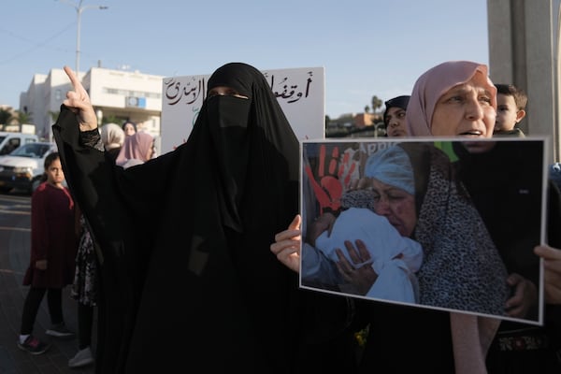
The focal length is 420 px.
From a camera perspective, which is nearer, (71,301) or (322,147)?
(322,147)

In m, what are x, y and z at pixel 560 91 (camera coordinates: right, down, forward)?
(3.34, -1.14, 5.06)

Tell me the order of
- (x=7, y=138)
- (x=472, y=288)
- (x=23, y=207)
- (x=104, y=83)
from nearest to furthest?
1. (x=472, y=288)
2. (x=23, y=207)
3. (x=7, y=138)
4. (x=104, y=83)

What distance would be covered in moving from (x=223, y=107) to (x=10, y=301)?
13.1 ft

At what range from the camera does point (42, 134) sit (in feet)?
154

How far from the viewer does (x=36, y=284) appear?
3297 millimetres

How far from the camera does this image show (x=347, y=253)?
3.45 ft

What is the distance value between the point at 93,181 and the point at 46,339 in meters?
2.65

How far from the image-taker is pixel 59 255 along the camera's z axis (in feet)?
11.2

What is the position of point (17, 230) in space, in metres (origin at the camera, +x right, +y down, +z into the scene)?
(-5.02, 0.83, 8.10)

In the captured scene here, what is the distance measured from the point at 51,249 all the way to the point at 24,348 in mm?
778

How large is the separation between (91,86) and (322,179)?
42103mm

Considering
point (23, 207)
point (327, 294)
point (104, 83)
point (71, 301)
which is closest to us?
point (327, 294)

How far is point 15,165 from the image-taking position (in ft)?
40.9

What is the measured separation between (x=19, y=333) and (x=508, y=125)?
13.3 feet

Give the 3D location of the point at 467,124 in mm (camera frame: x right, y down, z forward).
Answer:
(507, -169, 1153)

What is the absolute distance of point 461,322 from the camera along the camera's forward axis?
1021 mm

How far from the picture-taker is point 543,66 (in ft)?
16.8

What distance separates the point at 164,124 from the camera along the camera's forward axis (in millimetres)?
3600

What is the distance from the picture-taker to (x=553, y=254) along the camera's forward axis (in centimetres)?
80

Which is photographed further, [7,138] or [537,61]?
[7,138]

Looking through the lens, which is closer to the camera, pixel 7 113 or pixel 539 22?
pixel 539 22

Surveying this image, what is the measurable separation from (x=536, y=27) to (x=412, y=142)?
544cm
